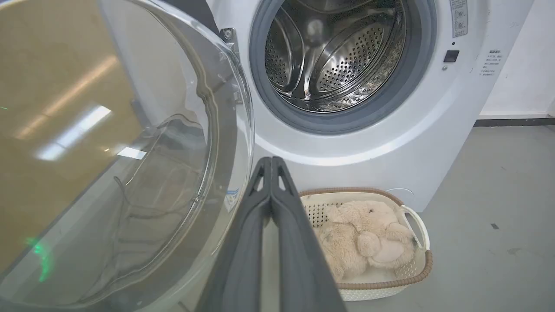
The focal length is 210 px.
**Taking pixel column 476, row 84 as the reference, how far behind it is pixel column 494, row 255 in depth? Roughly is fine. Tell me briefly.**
150 millimeters, approximately.

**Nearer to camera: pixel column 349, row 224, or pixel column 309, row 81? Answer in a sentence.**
The closer one is pixel column 349, row 224.

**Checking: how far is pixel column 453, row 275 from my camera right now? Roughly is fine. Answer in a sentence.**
The camera is 516 millimeters from pixel column 453, row 275.

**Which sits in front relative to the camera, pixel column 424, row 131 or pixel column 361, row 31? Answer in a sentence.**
Pixel column 424, row 131 sits closer.

